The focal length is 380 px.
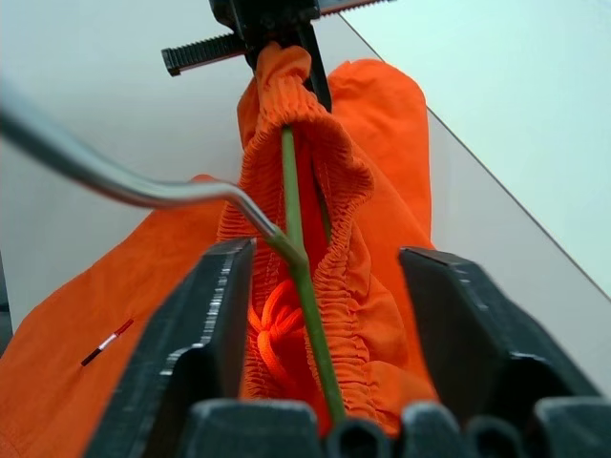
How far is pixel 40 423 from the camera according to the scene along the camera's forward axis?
8.17 inches

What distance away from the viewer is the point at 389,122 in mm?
298

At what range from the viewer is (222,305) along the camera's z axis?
0.217 ft

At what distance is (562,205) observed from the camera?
298mm

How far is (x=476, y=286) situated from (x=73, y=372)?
0.23m

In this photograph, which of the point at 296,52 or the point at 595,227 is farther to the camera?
the point at 595,227

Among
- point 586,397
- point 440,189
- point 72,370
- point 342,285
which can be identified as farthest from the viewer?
point 440,189

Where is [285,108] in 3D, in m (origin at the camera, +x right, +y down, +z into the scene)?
(-0.005, -0.044, 0.139)

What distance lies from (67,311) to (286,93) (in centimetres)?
19.7

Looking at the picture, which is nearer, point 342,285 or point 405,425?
point 405,425

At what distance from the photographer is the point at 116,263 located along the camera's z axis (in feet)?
0.81

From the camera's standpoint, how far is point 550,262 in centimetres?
28.2

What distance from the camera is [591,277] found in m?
0.27

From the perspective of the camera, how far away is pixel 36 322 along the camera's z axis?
23.4 centimetres

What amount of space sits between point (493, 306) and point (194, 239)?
20.7 centimetres

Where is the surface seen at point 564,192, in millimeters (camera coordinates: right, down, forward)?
(214, -29, 302)

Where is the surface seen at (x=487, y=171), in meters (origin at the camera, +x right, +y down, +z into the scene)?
(0.157, -0.048, 0.314)

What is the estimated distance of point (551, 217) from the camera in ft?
0.97

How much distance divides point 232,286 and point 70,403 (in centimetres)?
20.3

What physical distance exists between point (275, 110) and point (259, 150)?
16 mm

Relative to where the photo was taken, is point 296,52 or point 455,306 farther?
point 296,52

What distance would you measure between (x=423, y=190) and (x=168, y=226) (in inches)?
7.25

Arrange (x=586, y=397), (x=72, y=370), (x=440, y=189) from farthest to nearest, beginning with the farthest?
(x=440, y=189) > (x=72, y=370) > (x=586, y=397)
